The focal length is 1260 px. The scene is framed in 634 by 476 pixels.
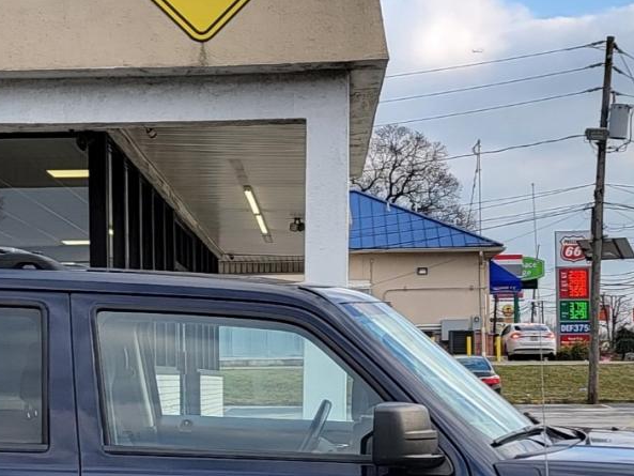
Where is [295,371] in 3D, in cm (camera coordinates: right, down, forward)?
(-7, 43, 408)

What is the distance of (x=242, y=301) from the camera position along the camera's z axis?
13.2ft

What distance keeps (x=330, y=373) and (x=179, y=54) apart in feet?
21.8

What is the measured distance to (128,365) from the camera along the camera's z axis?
3.96 m

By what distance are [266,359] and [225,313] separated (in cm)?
21

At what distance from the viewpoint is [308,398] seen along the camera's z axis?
403 cm

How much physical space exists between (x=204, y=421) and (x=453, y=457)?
2.56 feet

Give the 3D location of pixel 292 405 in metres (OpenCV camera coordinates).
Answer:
(-0.08, 0.54, 4.05)

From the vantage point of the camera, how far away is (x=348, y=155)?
10.5 m

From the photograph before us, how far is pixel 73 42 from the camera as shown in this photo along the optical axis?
33.6ft

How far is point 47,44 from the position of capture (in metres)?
10.2

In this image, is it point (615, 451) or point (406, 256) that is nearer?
point (615, 451)

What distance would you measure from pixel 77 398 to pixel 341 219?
6.72 metres

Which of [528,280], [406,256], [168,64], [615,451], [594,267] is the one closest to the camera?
[615,451]

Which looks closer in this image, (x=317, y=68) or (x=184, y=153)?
(x=317, y=68)

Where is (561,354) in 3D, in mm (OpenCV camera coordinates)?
(12867, 6250, 68460)

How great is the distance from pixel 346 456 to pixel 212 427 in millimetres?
435

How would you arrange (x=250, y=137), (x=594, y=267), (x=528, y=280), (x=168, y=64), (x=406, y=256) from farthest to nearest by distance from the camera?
(x=528, y=280) → (x=406, y=256) → (x=594, y=267) → (x=250, y=137) → (x=168, y=64)

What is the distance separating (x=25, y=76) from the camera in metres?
10.3

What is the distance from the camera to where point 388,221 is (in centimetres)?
5015

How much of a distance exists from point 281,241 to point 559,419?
22.8 ft

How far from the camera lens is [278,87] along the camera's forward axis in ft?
34.6

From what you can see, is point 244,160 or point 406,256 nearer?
point 244,160
